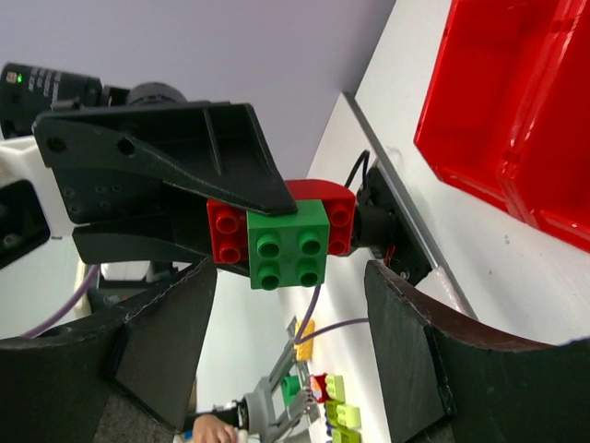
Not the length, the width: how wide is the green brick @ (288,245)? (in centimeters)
3.1 cm

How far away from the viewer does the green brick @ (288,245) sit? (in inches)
Roughly 5.6 in from the viewpoint.

